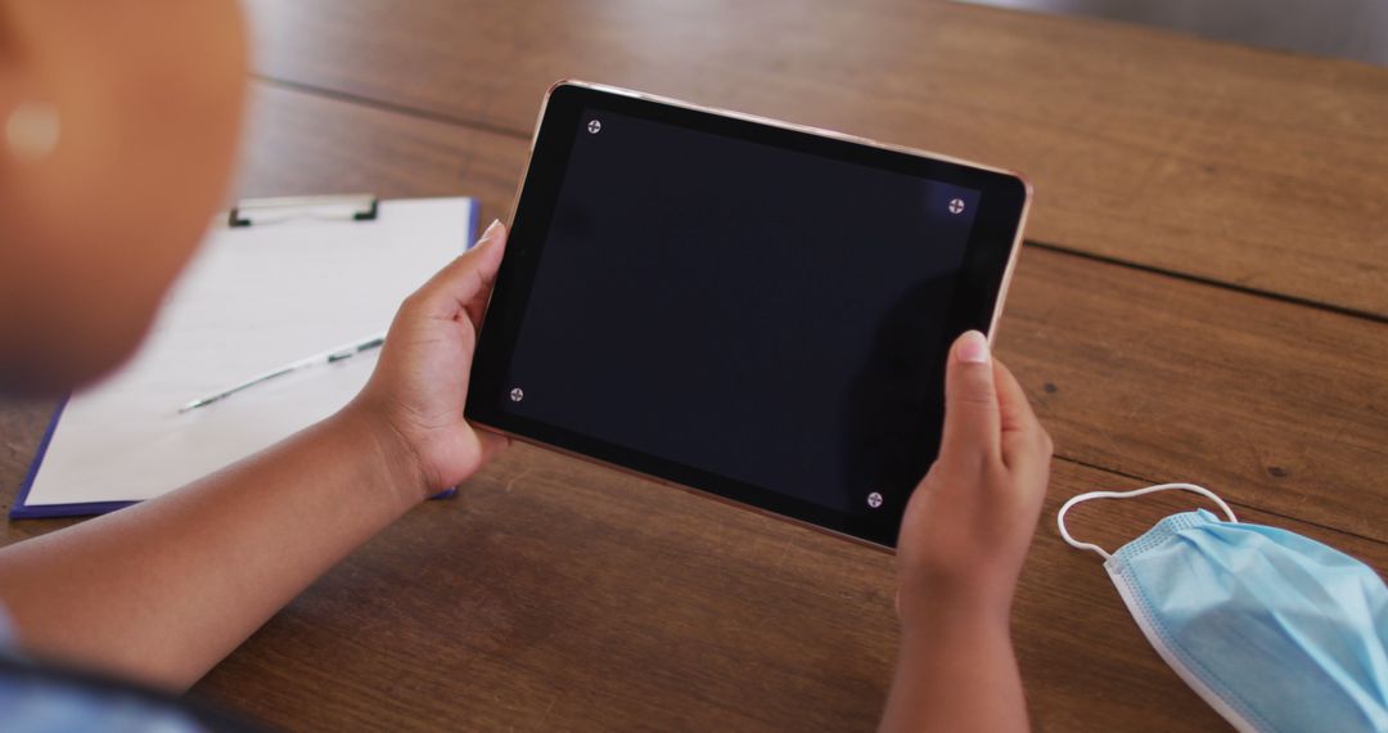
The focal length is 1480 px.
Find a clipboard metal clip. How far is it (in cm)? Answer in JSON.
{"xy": [302, 208], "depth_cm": 97.3}
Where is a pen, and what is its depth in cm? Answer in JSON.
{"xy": [292, 367], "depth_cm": 86.3}
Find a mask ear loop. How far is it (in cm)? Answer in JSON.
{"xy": [1130, 495], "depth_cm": 78.3}
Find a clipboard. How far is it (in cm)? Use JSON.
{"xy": [239, 336], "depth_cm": 89.1}
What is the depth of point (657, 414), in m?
0.762
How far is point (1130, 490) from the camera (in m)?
0.788
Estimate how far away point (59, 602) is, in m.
0.692
